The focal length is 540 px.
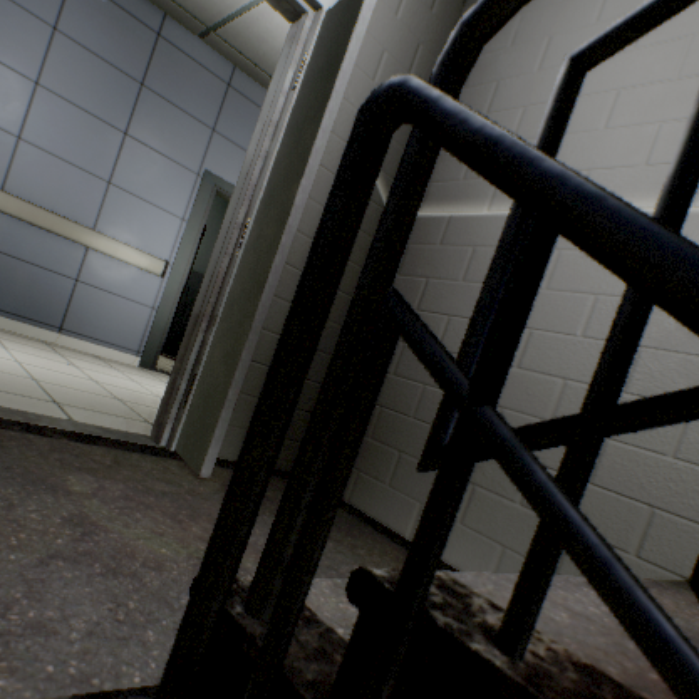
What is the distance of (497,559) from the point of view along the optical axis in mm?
2064

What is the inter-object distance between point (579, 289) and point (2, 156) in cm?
463

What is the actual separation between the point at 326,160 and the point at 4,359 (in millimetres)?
2258

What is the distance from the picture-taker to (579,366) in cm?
209

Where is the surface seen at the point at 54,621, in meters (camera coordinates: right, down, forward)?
(-0.51, 0.47, 0.84)

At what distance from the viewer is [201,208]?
564 cm

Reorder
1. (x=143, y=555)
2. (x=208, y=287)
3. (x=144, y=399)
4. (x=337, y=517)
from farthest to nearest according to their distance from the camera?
(x=144, y=399) > (x=208, y=287) > (x=337, y=517) > (x=143, y=555)

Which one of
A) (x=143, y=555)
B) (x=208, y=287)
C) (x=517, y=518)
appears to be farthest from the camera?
(x=208, y=287)

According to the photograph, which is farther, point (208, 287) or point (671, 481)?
point (208, 287)

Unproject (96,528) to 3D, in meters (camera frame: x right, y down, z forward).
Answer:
(-0.64, 0.45, 1.25)

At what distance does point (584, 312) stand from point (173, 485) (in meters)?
1.65

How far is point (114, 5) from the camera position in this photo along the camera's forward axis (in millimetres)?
4790

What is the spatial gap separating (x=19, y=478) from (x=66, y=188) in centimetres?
418

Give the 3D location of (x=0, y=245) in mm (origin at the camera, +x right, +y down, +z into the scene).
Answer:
(-3075, -910, 4452)

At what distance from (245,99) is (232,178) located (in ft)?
2.69

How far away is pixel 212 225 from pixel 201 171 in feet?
14.1

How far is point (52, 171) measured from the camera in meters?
4.65

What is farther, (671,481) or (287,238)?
(287,238)

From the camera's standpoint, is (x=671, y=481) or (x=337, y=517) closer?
(x=671, y=481)

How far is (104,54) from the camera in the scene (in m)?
4.79

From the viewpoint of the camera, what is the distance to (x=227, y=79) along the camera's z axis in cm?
563

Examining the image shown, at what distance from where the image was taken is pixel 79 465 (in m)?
1.68

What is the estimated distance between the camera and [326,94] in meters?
2.20
